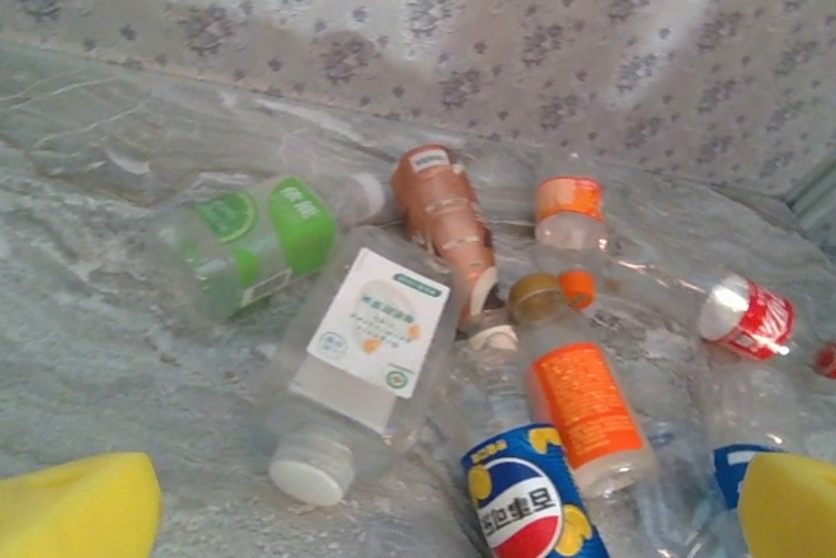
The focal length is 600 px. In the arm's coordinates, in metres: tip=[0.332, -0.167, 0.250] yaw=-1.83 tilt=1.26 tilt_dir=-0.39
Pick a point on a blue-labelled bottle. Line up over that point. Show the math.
Blue-labelled bottle: pixel (539, 532)
Where the gripper would land: below the image
Error right in the image ~ 0.121 m
Error up in the image ~ 0.074 m
Image right, in the arm's axes = (cos(yaw), sin(yaw)) = (cos(-1.83), sin(-1.83)) = (-0.256, -0.967)
Image up, in the arm's axes = (-sin(yaw), cos(yaw)) = (0.967, -0.256)
Move = error right * image right + error up * image up = 0.121 * (-0.256, -0.967) + 0.074 * (0.967, -0.256) = (0.041, -0.136) m
Goal = tip + move = (0.332, -0.167) + (0.041, -0.136) = (0.373, -0.303) m
Length of the move = sqrt(0.041**2 + (-0.136)**2) = 0.142 m
Already lined up (within 0.02 m)? 0.142 >= 0.02, so no
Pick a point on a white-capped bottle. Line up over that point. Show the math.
White-capped bottle: pixel (360, 365)
Where the gripper would land: below the image
Error right in the image ~ 0.023 m
Error up in the image ~ 0.146 m
Image right, in the arm's axes = (cos(yaw), sin(yaw)) = (cos(-1.83), sin(-1.83)) = (-0.256, -0.967)
Image up, in the arm's axes = (-sin(yaw), cos(yaw)) = (0.967, -0.256)
Move = error right * image right + error up * image up = 0.023 * (-0.256, -0.967) + 0.146 * (0.967, -0.256) = (0.135, -0.060) m
Goal = tip + move = (0.332, -0.167) + (0.135, -0.060) = (0.467, -0.227) m
Length of the move = sqrt(0.135**2 + (-0.060)**2) = 0.148 m
Already lined up (within 0.02 m)? 0.148 >= 0.02, so no
